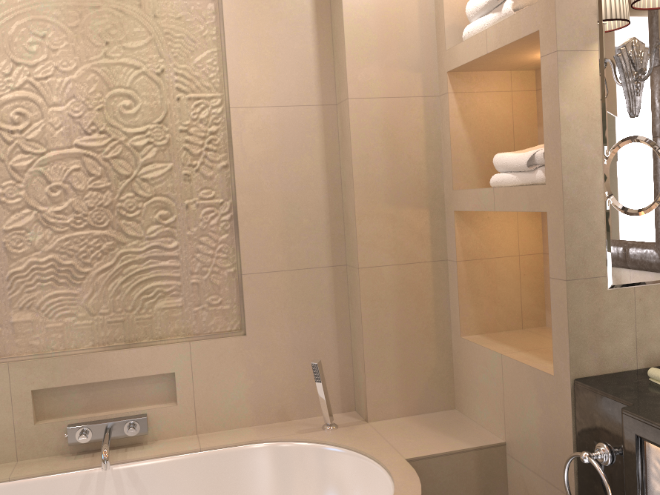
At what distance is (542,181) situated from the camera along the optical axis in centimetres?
202

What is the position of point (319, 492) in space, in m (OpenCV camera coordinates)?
(-0.04, 0.87, 2.35)

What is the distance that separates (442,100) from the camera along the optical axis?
8.30 ft

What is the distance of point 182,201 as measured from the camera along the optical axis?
2.49 m

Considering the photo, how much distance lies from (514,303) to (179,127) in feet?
4.81

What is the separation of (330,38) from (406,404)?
1466 mm

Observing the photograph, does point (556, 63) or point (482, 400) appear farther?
point (482, 400)

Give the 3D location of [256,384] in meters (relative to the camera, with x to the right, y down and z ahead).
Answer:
(-0.29, 0.54, 2.58)

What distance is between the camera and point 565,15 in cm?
182

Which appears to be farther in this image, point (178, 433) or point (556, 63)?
point (178, 433)

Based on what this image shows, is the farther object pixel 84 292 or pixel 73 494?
pixel 84 292

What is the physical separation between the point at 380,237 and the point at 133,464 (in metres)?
1.21

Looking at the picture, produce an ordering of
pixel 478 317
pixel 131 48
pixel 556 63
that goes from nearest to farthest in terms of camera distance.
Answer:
1. pixel 556 63
2. pixel 131 48
3. pixel 478 317

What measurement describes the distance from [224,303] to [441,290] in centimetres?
85

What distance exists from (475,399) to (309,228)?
91 centimetres

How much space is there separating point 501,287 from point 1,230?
187 cm

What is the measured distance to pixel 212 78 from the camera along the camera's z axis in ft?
8.16

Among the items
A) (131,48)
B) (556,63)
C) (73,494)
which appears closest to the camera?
(556,63)

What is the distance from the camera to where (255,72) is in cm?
250

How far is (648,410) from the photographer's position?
1600mm

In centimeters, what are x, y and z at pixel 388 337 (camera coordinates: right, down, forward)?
(23, 35, 255)

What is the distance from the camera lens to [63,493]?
2240mm

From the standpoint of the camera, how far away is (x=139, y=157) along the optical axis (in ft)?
8.00
